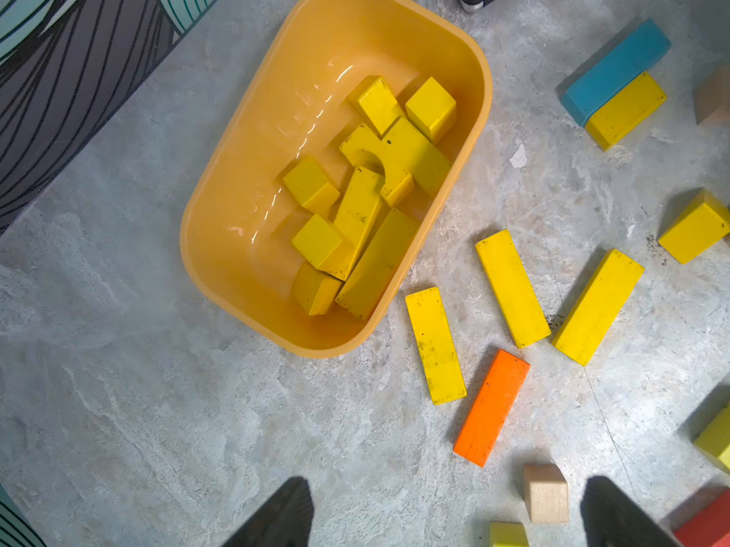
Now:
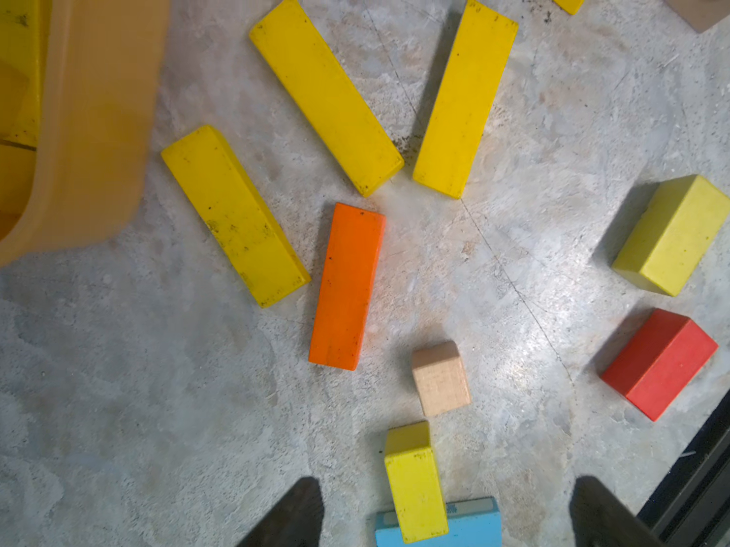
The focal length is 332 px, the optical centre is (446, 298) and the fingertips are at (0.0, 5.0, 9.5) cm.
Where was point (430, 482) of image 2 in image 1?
out of view
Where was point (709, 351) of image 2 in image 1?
out of view
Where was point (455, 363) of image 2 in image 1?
[562, 487]
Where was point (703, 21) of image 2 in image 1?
out of view
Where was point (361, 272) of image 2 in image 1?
[505, 398]
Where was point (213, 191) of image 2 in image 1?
[428, 325]
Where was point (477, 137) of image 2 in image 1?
[605, 330]
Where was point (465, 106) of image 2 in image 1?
[600, 309]
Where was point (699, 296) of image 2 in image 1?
out of view
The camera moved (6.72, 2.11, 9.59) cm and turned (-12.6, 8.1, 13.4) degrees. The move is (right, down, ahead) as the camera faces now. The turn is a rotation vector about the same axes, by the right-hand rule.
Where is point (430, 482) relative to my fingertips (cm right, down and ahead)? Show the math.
In image 1: out of view, so can't triangulate
Depth ≈ 19.8 cm
Right of the camera ≈ -1.0 cm
Down from the camera ≈ 10.2 cm
From the fingertips = (right, down, depth) − fingertips = (-1.0, 10.2, 19.8) − (0.0, 5.0, 9.5) = (-1.0, 5.2, 10.3) cm
Between the fingers? no
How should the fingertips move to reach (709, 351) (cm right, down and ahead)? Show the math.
In image 1: out of view, so can't triangulate
Depth ≈ 20.1 cm
Right of the camera ≈ 16.0 cm
Down from the camera ≈ 3.0 cm
From the fingertips = (right, down, depth) − fingertips = (16.0, 3.0, 20.1) − (0.0, 5.0, 9.5) = (16.0, -2.0, 10.6) cm
Between the fingers? no
